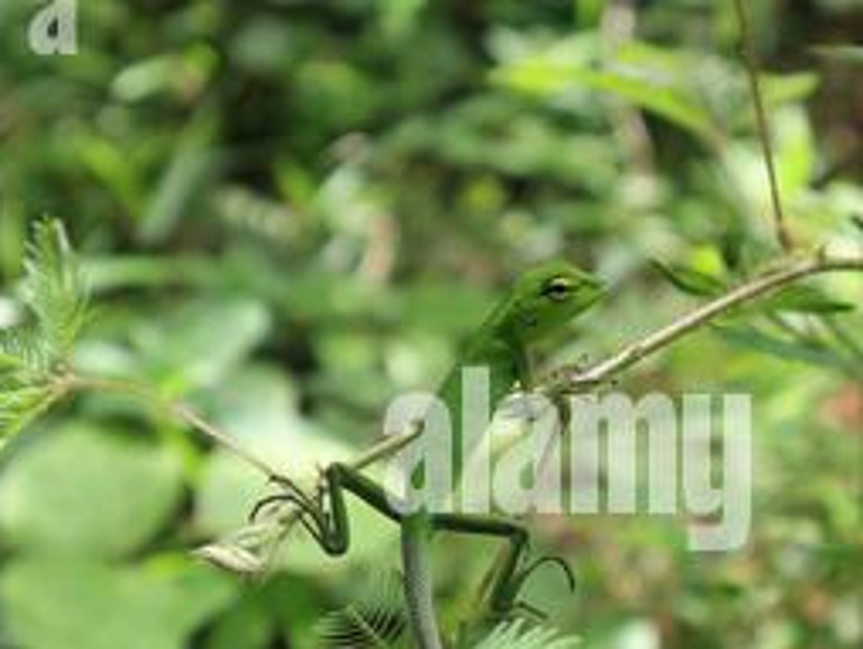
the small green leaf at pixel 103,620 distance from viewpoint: 17.1 in
